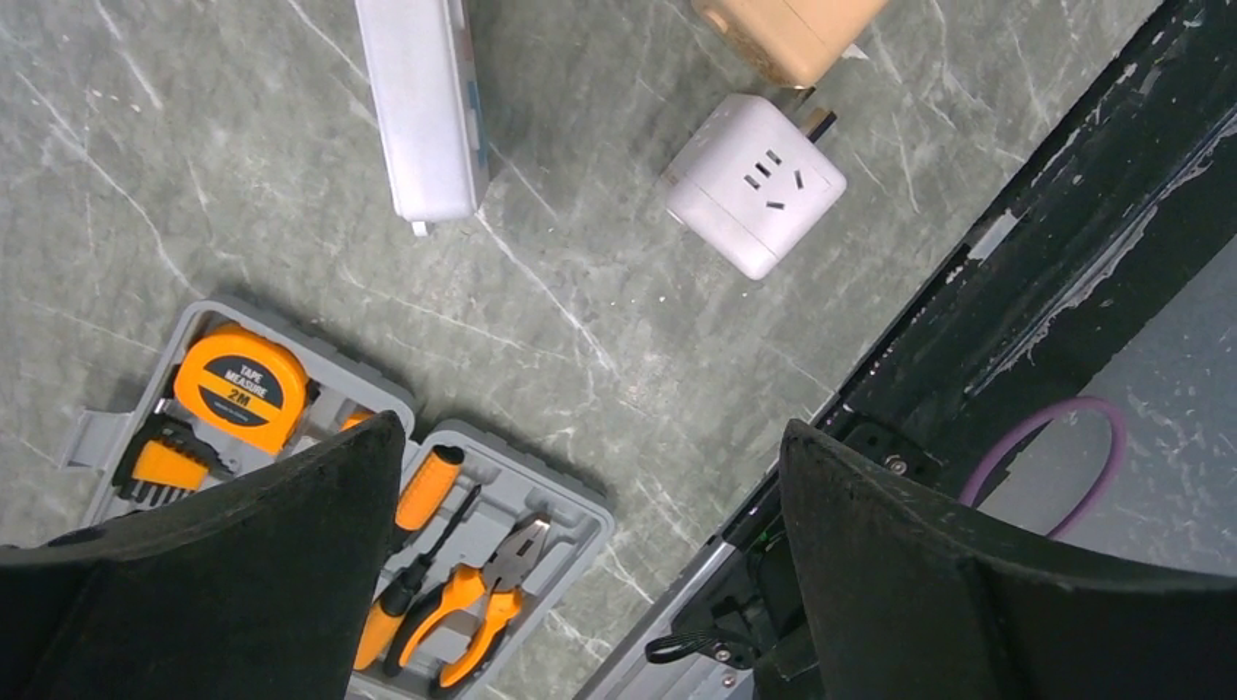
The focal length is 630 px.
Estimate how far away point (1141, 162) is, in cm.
32.0
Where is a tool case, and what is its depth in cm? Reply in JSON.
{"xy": [349, 393], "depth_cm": 32.3}
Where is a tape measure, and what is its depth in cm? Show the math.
Location: (242, 379)
Endpoints: (187, 356), (301, 413)
Size in pixels = sqrt((301 - 187)**2 + (413 - 356)**2) = 127 px
True size ~ 5.9 cm
Depth = focal length * true size / size in pixels = 630 * 5.9 / 127 = 29.3 cm
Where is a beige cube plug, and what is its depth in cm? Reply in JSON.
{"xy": [792, 35], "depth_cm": 23.6}
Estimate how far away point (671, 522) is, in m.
0.397
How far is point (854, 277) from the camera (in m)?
0.338
